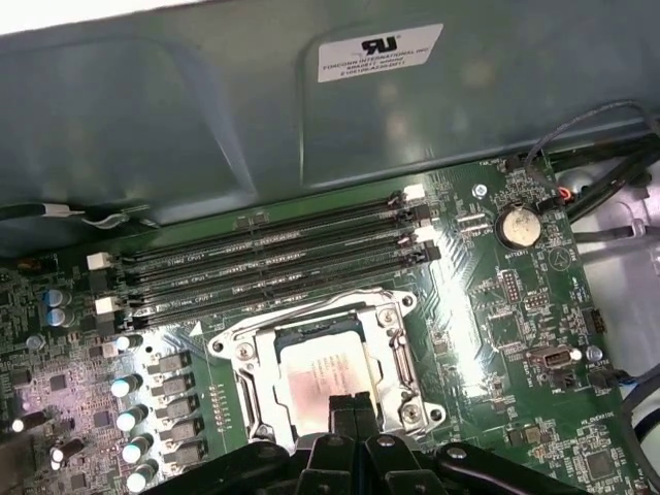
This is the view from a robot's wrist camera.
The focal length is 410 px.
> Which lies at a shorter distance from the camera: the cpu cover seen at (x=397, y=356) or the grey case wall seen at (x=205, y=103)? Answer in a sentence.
That's the grey case wall.
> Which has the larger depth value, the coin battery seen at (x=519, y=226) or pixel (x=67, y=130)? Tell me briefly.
The coin battery seen at (x=519, y=226), by depth.
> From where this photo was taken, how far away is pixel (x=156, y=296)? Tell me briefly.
Around 0.194 metres.
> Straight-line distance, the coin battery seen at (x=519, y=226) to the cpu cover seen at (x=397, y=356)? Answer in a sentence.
It's about 0.090 metres.
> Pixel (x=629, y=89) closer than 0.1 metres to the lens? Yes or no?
no
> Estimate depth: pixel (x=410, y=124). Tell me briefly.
Close to 0.152 metres.
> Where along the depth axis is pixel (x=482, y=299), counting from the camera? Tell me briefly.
0.206 metres from the camera.
